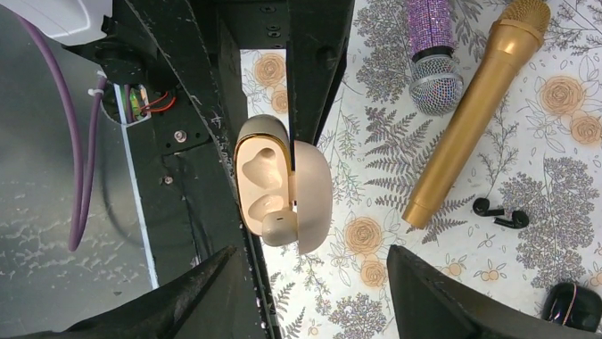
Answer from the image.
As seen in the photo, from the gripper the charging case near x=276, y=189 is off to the left.
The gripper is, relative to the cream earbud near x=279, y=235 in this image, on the right.
